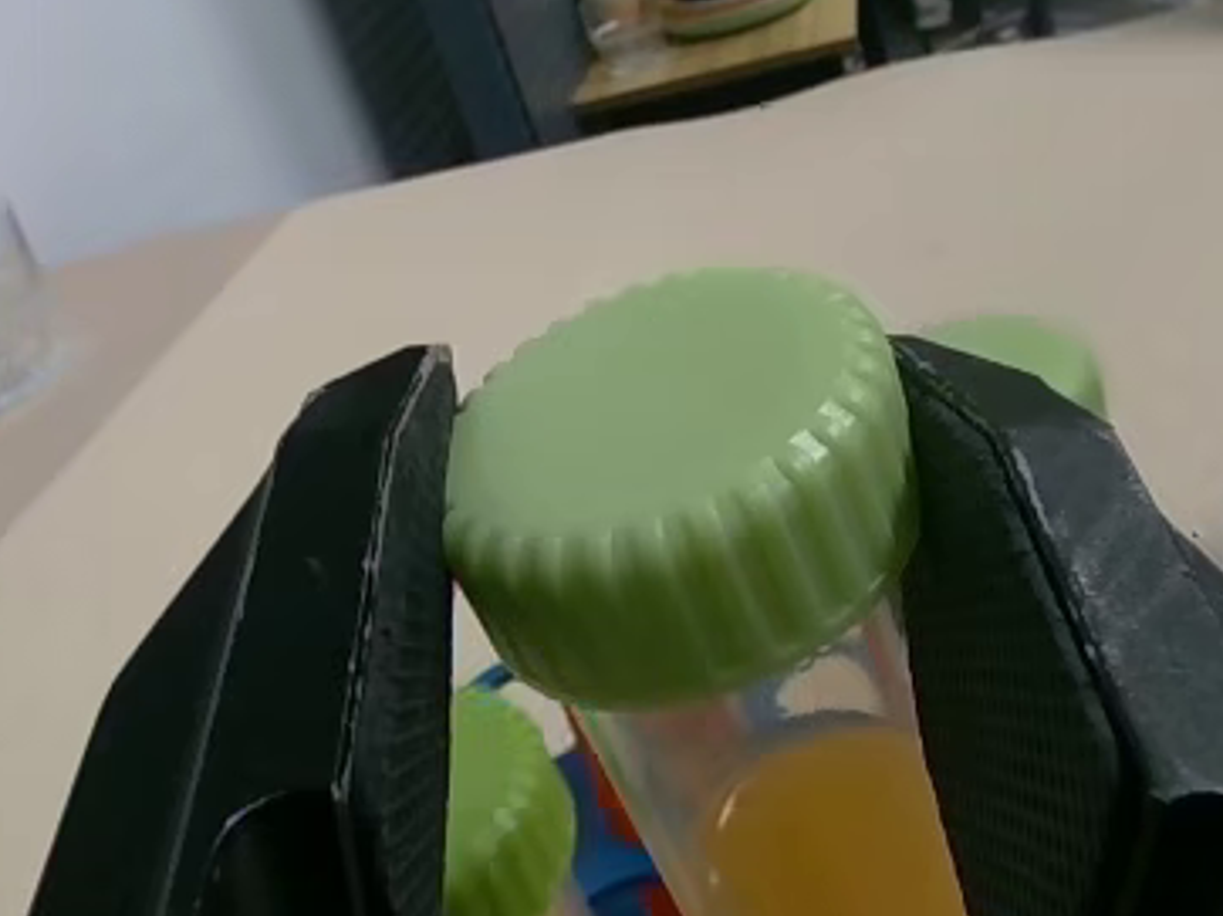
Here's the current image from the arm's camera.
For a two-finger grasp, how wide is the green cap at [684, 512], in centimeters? The estimated width of the green cap at [684, 512] is 2.9cm.
